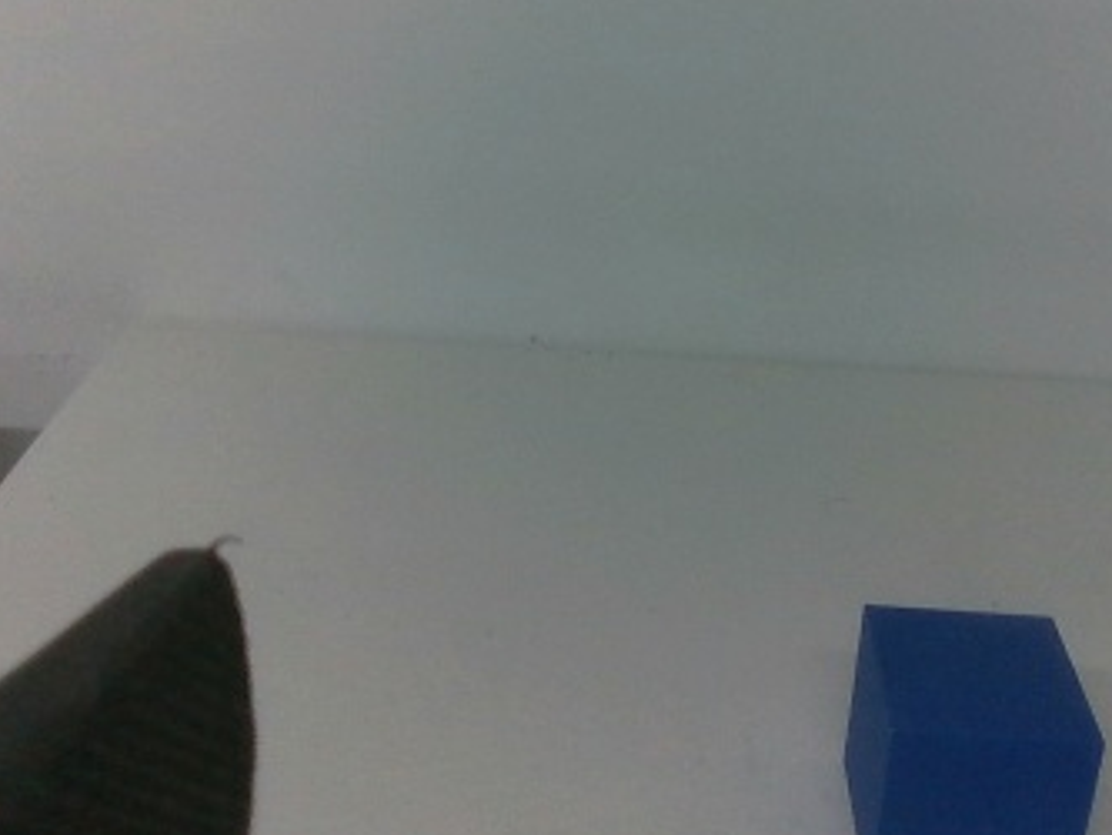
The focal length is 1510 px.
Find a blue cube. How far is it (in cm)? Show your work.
Pixel: (973, 753)
Endpoints: (849, 731), (1100, 731)
Apparent size = 1100 - 849 = 251 px
True size: about 6.3 cm
Distance = focal length * true size / apparent size = 1510 * 6.3 / 251 = 37.9 cm
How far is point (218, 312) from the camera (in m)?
0.652
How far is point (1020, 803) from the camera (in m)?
0.355
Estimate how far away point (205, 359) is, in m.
0.623
